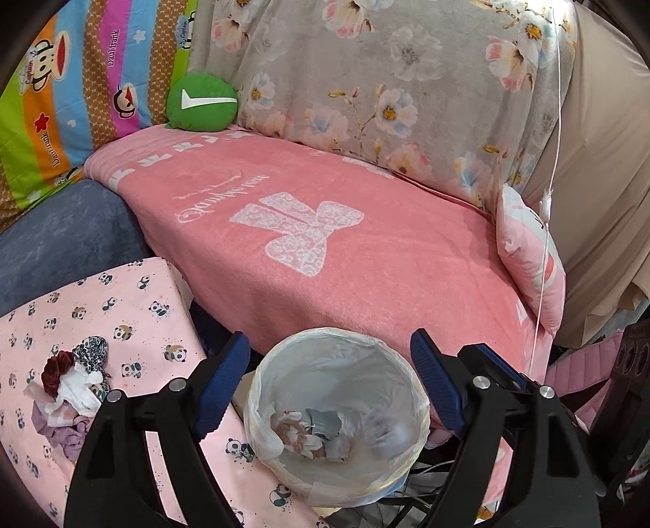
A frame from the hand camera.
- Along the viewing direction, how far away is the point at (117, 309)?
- 28.8 centimetres
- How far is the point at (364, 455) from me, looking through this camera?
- 33.2 centimetres
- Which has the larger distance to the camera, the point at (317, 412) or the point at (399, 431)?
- The point at (317, 412)
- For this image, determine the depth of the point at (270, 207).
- 51.4 centimetres
